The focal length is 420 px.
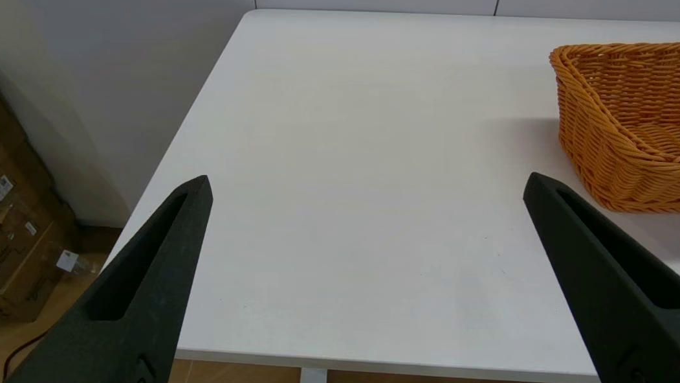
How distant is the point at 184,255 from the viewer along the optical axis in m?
0.095

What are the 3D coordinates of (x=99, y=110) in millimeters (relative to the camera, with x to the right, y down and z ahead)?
(-528, -177, 924)

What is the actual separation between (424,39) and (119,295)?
632 mm

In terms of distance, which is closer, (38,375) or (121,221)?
(38,375)

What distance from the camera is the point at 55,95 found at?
0.912 metres

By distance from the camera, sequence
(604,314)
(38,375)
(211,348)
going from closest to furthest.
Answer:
(38,375)
(604,314)
(211,348)

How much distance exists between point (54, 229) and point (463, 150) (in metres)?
1.185

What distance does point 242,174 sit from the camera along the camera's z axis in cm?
42.0

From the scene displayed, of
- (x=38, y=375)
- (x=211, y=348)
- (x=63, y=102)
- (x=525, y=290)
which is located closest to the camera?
(x=38, y=375)

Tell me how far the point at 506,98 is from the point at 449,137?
11.9 cm

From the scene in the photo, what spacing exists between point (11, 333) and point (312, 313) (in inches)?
46.31

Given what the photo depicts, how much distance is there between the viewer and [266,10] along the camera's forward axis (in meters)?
0.710

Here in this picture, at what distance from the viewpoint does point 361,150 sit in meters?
0.449

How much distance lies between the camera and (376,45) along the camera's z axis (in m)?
0.621

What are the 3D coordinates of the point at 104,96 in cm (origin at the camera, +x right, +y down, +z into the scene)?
(-50.1, -20.2, 89.6)

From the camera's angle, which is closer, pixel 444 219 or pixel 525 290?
pixel 525 290

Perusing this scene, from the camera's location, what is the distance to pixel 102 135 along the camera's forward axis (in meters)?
0.979

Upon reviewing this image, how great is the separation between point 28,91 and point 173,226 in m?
1.066

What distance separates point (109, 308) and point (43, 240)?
1299 millimetres

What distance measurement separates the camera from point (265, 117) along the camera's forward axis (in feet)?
1.603

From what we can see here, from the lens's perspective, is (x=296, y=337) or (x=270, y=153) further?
(x=270, y=153)

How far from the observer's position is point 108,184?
3.635ft

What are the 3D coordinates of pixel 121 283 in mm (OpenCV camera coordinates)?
(-43, 18, 82)
